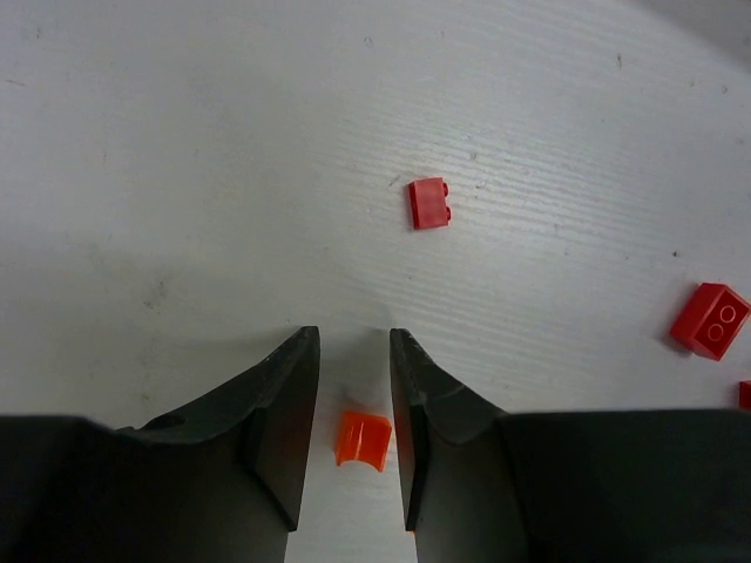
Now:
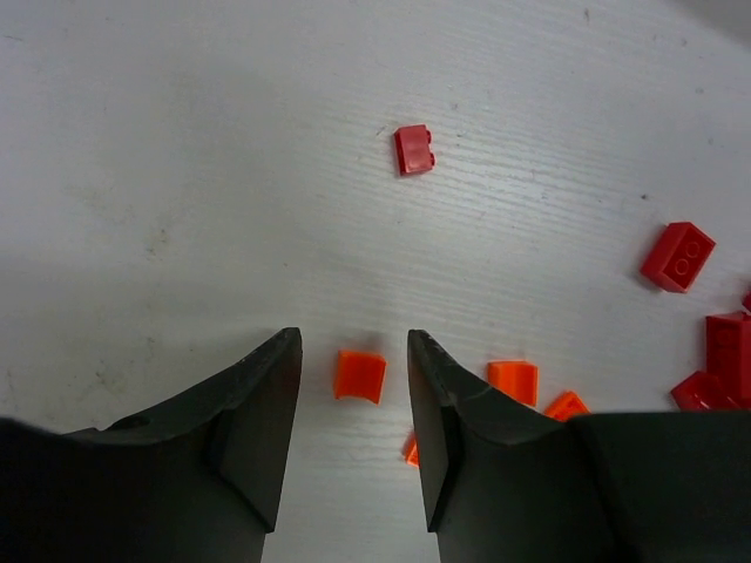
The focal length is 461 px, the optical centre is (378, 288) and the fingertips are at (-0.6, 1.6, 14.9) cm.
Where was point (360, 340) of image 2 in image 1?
[366, 402]
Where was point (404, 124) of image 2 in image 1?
[419, 176]
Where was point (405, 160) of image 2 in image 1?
[419, 214]
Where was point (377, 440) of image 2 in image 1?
[380, 505]
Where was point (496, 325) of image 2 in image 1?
[511, 388]
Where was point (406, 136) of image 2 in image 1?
[421, 189]
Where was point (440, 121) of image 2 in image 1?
[458, 172]
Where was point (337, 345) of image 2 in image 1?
[342, 406]
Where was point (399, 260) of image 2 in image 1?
[411, 316]
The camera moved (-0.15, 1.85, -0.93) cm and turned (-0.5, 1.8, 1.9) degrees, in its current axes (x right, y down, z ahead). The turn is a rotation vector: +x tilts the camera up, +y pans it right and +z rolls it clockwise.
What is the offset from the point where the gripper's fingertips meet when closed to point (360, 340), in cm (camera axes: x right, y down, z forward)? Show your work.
Same point in image 1: (366, 402)
Lens distortion: small
Corrected for the turn = (366, 402) rotated by (0.5, -1.8, -1.9) degrees = (355, 398)
Parallax in y = 398 - 340 = 58 px
Pixels from centre = 398 - 288 = 110 px
Depth = (focal length * move down - pixels from centre * move ahead) / parallax = (461 * 1.85 - 110 * (-0.93)) / 58 = (852.85 - (-102.3)) / 58 = 955.15 / 58 = 16.5 cm
Right of the camera = (x - centre x) * depth / focal length = (360 - 378) * 16.5 / 461 = -0.6 cm
Down from the camera = (y - centre y) * depth / focal length = (340 - 288) * 16.5 / 461 = 1.9 cm
Offset = (right, down, depth) - fingertips = (-0.6, 1.9, 16.5) - (-0.6, 1.6, 14.9) = (0.0, 0.3, 1.6) cm
Is that point where the fingertips would close? maybe
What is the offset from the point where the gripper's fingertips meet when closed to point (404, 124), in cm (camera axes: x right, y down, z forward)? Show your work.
Same point in image 1: (419, 176)
Lens distortion: small
Corrected for the turn = (419, 176) rotated by (0.5, -1.8, -1.9) degrees = (401, 171)
Parallax in y = 171 - 124 = 47 px
Pixels from centre = 171 - 288 = -117 px
Depth = (focal length * move down - pixels from centre * move ahead) / parallax = (461 * 1.85 - (-117) * (-0.93)) / 47 = (852.85 - 108.81) / 47 = 744.04 / 47 = 15.8 cm
Right of the camera = (x - centre x) * depth / focal length = (404 - 378) * 15.8 / 461 = 0.9 cm
Down from the camera = (y - centre y) * depth / focal length = (124 - 288) * 15.8 / 461 = -5.6 cm
Offset = (right, down, depth) - fingertips = (0.9, -5.6, 15.8) - (-0.6, 1.6, 14.9) = (1.5, -7.2, 0.9) cm
Is that point where the fingertips would close? no
